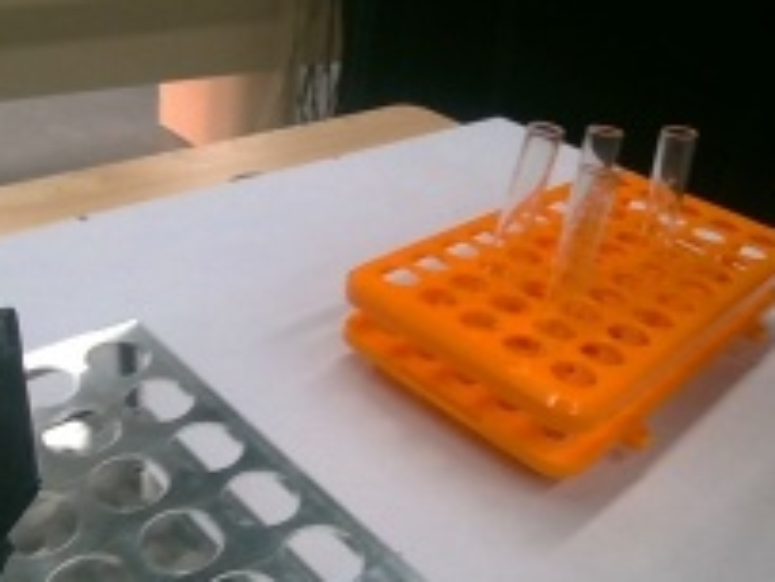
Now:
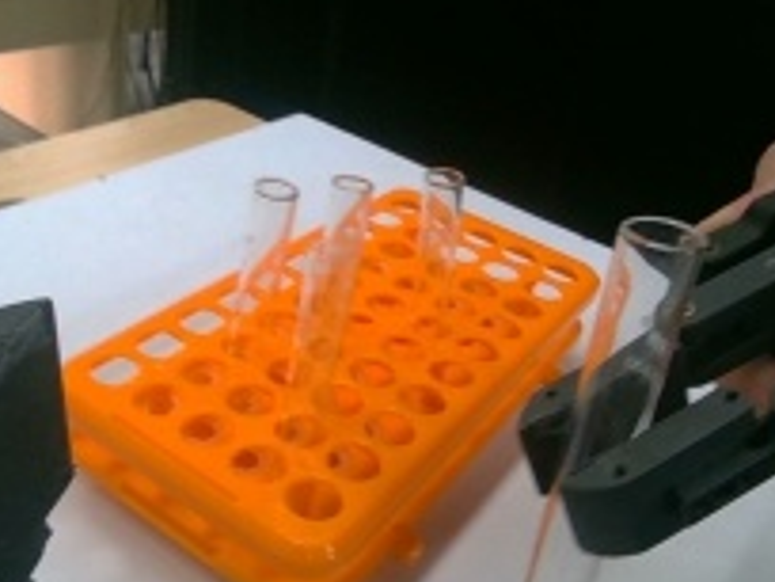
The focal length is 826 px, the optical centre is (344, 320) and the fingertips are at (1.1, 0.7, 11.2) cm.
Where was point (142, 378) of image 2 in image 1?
[423, 283]
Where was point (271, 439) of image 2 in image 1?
[531, 331]
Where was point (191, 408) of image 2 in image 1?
[464, 306]
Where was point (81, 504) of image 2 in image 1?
[358, 385]
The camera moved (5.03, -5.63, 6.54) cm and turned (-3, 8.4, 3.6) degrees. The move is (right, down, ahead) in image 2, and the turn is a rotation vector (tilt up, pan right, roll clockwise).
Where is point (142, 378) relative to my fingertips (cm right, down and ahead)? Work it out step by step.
Match in image 1: (423, 283)
Lens distortion: small
Corrected for the turn = (423, 283) rotated by (3, -8.4, -3.6) degrees = (298, 239)
Parallax in x = 298 - 142 = 156 px
Pixels from centre = 298 - 344 = -46 px
Depth = (focal length * move right - pixels from centre * move ahead) / parallax = (826 * 5.03 - (-46) * 6.54) / 156 = (4154.78 - (-300.84)) / 156 = 4455.62 / 156 = 28.6 cm
Right of the camera = (x - centre x) * depth / focal length = (142 - 344) * 28.6 / 826 = -7.0 cm
Down from the camera = (y - centre y) * depth / focal length = (378 - 320) * 28.6 / 826 = 2.0 cm
Offset = (right, down, depth) - fingertips = (-7.0, 2.0, 28.6) - (1.1, 0.7, 11.2) = (-8.1, 1.3, 17.4) cm
Between the fingers? no
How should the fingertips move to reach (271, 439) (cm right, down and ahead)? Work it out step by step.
Match in image 1: (531, 331)
Lens distortion: small
Corrected for the turn = (531, 331) rotated by (3, -8.4, -3.6) degrees = (406, 280)
Parallax in y = 280 - 439 = -159 px
Pixels from centre = 280 - 320 = -40 px
Depth = (focal length * move down - pixels from centre * move ahead) / parallax = (826 * (-5.63) - (-40) * 6.54) / (-159) = (-4650.38 - (-261.6)) / (-159) = -4388.78 / (-159) = 27.6 cm
Right of the camera = (x - centre x) * depth / focal length = (271 - 344) * 27.6 / 826 = -2.4 cm
Down from the camera = (y - centre y) * depth / focal length = (439 - 320) * 27.6 / 826 = 4.0 cm
Offset = (right, down, depth) - fingertips = (-2.4, 4.0, 27.6) - (1.1, 0.7, 11.2) = (-3.5, 3.3, 16.4) cm
Between the fingers? no
